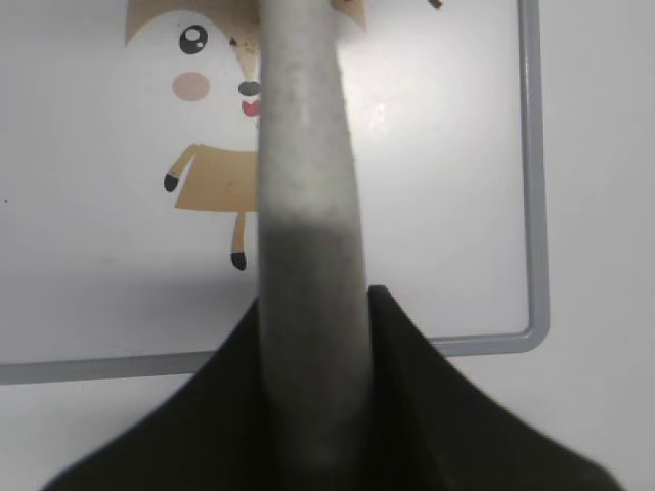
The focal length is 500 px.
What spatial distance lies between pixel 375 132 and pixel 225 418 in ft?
0.475

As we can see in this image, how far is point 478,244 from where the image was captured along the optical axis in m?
0.200

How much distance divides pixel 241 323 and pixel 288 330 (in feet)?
0.072

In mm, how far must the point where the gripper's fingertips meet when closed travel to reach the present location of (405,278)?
85

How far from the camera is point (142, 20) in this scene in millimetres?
192

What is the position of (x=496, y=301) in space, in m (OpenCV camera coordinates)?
(0.067, 0.030, 0.201)

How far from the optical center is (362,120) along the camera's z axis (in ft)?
0.642

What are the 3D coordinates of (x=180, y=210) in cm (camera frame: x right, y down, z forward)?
(-5.8, -0.6, 19.7)

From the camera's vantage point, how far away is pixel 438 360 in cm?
8.7

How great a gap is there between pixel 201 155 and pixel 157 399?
0.102 metres

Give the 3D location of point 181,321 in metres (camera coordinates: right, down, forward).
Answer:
(-0.059, 0.038, 0.200)

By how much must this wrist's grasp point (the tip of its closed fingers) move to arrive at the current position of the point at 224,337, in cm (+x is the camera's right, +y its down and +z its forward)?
(-4.1, 1.9, 8.0)

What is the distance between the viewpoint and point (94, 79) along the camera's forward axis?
0.635ft

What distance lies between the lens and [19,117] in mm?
195

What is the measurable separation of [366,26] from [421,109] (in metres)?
0.038

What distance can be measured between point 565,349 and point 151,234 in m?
0.173

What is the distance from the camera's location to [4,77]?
19.3 centimetres

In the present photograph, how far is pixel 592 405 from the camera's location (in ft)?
0.687

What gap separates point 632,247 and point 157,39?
0.669 feet

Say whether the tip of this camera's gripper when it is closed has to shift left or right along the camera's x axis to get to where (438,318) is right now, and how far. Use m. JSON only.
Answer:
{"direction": "right", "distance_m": 0.045}

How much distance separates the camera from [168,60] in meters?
0.193

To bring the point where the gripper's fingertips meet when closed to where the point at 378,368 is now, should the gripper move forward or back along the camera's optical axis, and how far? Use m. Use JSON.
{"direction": "back", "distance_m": 0.026}
